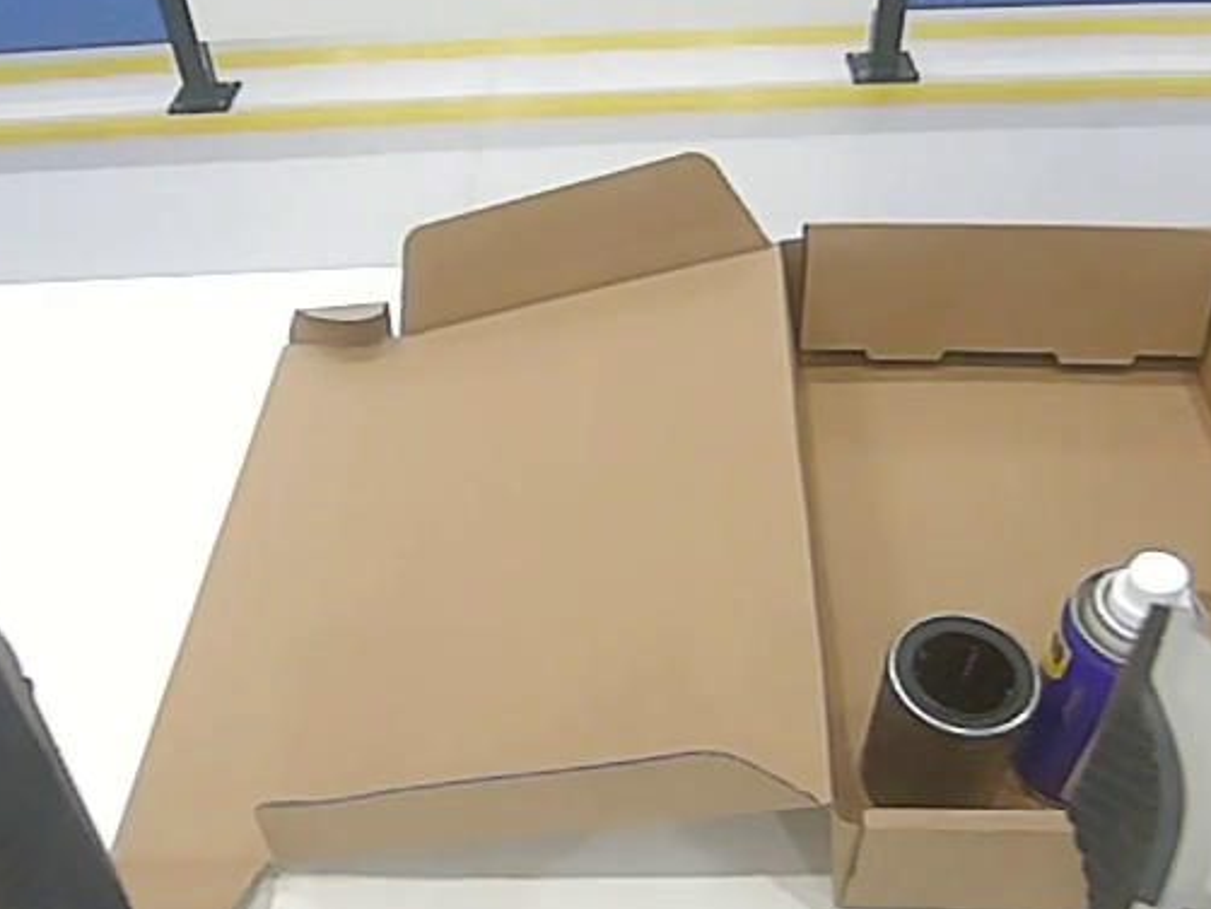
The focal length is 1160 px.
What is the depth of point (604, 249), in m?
0.58
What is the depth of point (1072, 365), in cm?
58.5
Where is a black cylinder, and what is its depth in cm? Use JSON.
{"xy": [958, 683], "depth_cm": 40.6}
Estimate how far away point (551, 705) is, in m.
0.43
